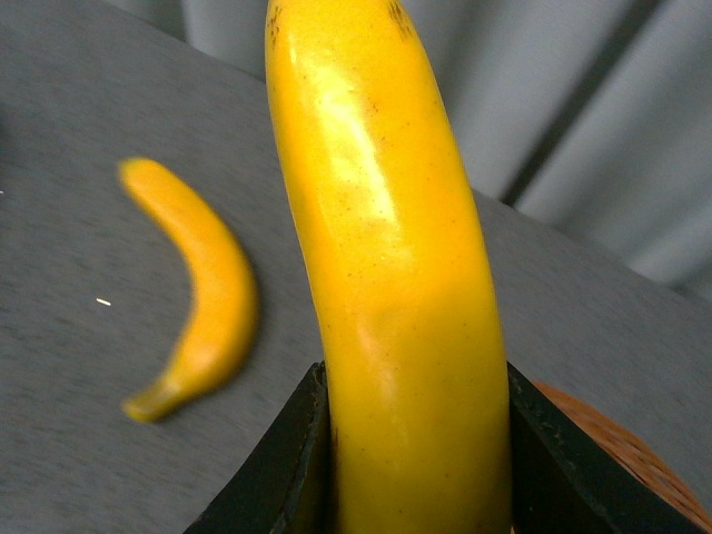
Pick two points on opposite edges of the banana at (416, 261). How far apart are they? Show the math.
Actual size ~ 3.3 cm
Edge pixels: (310, 278), (486, 251)
Size in the image = sqrt((486 - 310)**2 + (278 - 251)**2) = 178 px
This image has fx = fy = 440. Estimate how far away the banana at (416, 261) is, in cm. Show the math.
Depth = focal length * actual size / size in the image = 440 * 3.3 / 178 = 8.2 cm
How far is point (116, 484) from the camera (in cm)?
24.2
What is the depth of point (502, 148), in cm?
39.7
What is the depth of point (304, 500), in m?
0.069
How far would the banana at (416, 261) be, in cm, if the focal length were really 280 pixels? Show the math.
Depth = focal length * actual size / size in the image = 280 * 3.3 / 178 = 5.2 cm
